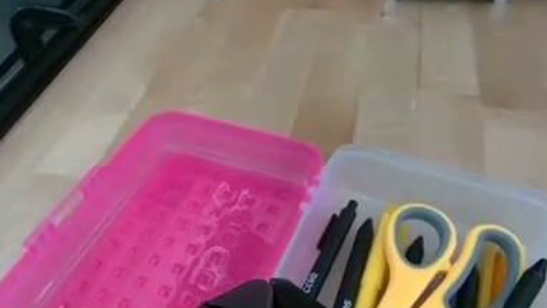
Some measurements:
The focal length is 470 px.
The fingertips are 14.2 cm off the table.
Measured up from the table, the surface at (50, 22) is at 2.5 cm.
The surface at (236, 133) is 2.4 cm above the table.
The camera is 23.8 cm above the table.
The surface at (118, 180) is 1.8 cm above the table.
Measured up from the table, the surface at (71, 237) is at 1.6 cm.
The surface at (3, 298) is 2.4 cm above the table.
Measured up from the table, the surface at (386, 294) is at 2.0 cm.
